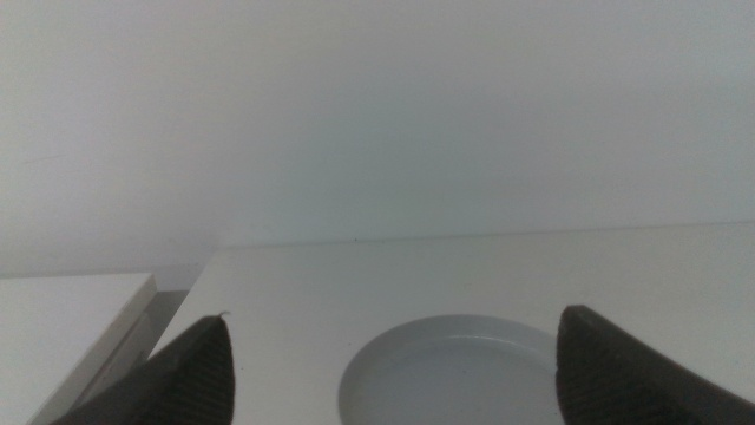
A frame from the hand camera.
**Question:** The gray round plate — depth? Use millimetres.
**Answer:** 424 millimeters

